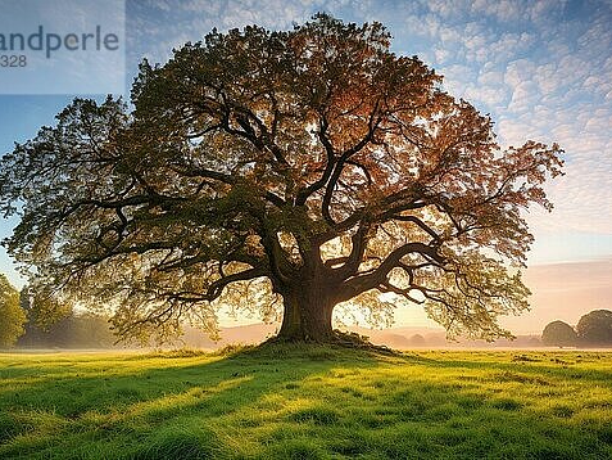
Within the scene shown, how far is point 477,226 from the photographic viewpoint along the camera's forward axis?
81.4 feet

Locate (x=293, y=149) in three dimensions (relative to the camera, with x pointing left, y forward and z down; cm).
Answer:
(66, 2480, -423)

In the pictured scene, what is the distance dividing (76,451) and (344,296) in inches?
830

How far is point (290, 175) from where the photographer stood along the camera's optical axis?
22.0 m

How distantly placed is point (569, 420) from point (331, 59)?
19.9m

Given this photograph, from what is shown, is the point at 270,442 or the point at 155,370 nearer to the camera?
the point at 270,442

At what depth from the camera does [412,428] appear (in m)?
8.03

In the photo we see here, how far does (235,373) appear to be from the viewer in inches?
663

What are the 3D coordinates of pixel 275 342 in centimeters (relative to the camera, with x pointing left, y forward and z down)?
(166, 2559, 609)

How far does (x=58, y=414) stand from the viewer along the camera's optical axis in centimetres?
1094

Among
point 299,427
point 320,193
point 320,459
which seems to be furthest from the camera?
point 320,193

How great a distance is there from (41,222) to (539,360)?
1005 inches

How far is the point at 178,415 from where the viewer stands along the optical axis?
986 cm

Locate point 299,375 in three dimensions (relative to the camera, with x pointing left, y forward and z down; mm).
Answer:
(198, 15018, 4640)

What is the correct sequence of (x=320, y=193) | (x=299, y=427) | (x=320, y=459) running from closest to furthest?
(x=320, y=459) < (x=299, y=427) < (x=320, y=193)

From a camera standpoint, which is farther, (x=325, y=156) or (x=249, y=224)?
(x=325, y=156)

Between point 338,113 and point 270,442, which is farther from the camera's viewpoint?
point 338,113

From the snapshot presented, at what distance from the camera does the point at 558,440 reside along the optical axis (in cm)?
719

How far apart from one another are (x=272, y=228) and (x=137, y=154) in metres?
7.38

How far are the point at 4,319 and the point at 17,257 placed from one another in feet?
160

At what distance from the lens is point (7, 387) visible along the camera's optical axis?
51.6ft

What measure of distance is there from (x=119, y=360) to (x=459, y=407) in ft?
80.8

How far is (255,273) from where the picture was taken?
2780cm
